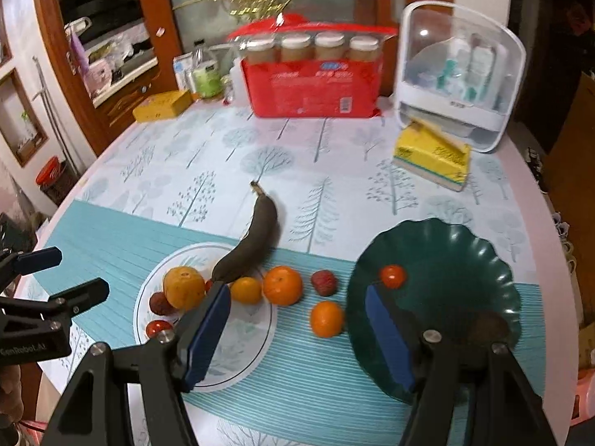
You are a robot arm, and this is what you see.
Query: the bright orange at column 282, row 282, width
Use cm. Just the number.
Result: 4.4
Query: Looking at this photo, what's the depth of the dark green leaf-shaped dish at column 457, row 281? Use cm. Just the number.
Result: 26.7
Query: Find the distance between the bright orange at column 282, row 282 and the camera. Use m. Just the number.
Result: 0.262
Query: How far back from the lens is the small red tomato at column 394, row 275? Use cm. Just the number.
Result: 26.2
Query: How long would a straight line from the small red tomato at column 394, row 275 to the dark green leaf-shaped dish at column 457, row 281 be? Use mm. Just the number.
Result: 97
